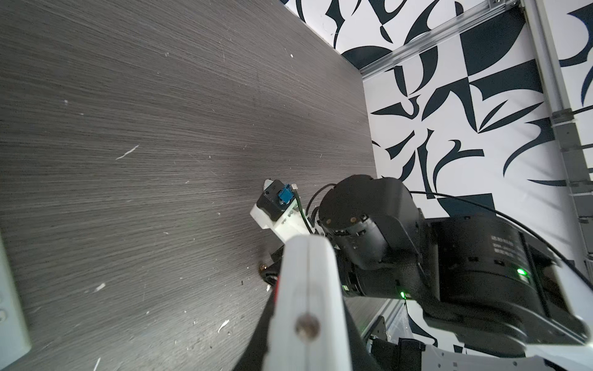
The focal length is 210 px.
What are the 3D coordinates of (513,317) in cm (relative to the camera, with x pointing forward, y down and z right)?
(13.5, 8.5, 13.6)

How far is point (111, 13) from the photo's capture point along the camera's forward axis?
217 mm

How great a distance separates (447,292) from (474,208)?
60.2cm

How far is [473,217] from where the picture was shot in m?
0.174

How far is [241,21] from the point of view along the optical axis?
35.4cm

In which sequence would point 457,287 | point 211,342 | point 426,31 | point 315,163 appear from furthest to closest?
point 426,31 > point 315,163 > point 211,342 > point 457,287

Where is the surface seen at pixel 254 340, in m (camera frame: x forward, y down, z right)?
(0.059, 0.043, -0.014)

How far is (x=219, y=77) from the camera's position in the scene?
1.002 ft

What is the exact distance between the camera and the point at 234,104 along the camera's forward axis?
31.8cm

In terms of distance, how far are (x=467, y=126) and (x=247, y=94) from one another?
25.39 inches

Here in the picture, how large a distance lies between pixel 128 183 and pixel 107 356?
0.141 metres

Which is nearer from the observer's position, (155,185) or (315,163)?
(155,185)

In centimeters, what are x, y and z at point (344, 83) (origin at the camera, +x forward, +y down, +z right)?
(63.4, -26.7, 12.3)

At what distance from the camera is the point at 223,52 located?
0.317 metres

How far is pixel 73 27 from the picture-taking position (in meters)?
0.194

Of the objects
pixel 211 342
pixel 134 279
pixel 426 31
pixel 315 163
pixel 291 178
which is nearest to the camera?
pixel 134 279

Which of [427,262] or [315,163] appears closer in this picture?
[427,262]

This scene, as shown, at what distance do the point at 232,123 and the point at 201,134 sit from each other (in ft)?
0.172

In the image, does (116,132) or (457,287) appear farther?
(116,132)

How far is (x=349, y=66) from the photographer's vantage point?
27.05 inches

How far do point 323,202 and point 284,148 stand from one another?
224 mm

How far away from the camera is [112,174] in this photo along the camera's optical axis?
0.199 metres

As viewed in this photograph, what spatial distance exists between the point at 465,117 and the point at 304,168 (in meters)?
0.545
